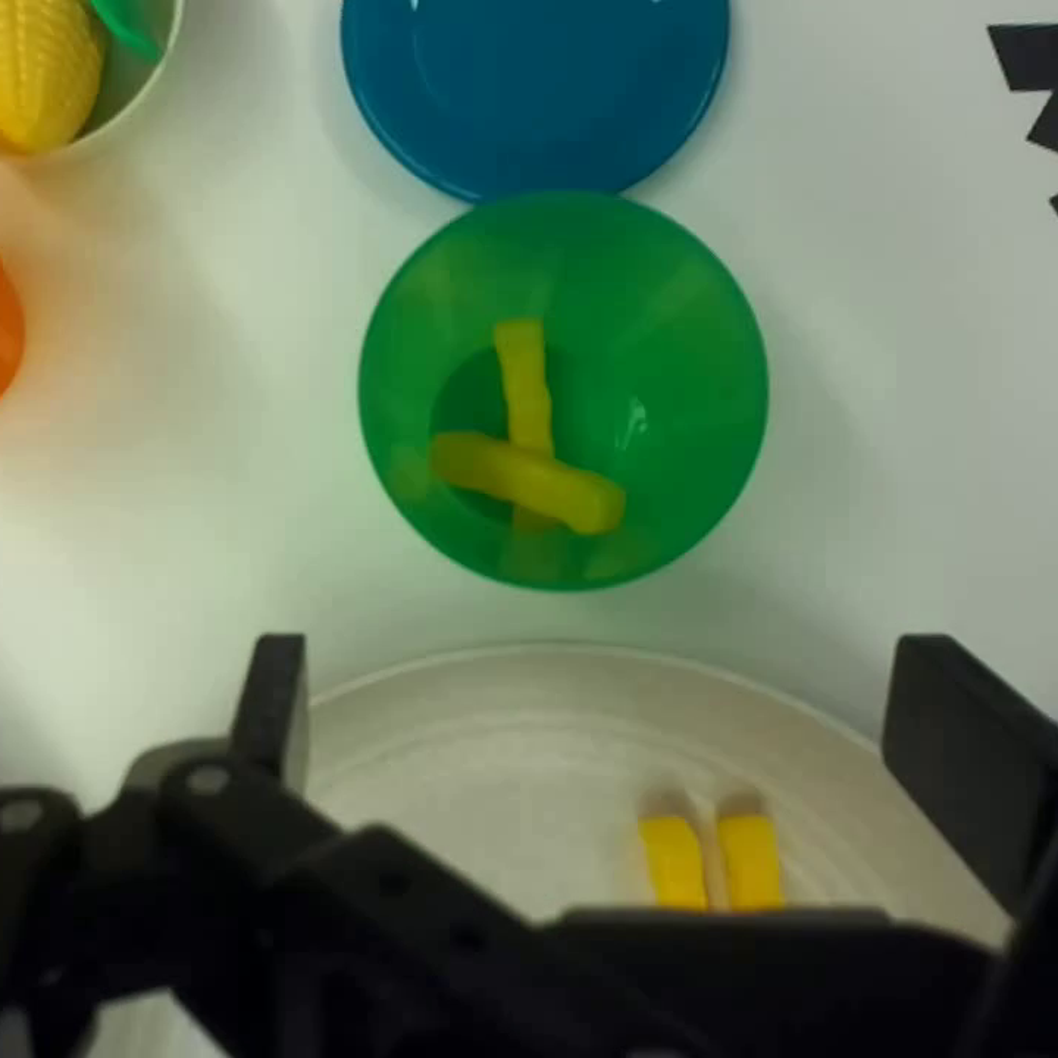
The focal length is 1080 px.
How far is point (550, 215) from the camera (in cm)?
20.7
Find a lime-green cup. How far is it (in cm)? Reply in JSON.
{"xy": [572, 259], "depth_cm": 22.2}
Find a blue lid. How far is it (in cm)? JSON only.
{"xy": [526, 93], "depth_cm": 27.4}
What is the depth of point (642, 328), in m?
0.230
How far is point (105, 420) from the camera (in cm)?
28.2
